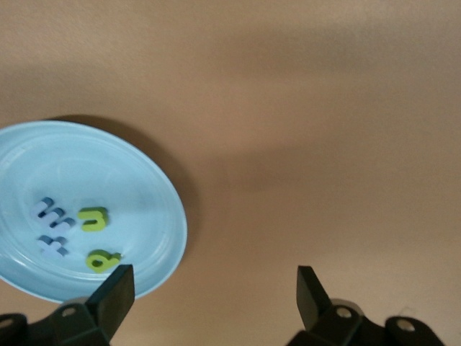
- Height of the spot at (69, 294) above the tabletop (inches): 0.7
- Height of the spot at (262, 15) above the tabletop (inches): 0.0
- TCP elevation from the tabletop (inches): 4.8
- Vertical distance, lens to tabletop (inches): 9.7
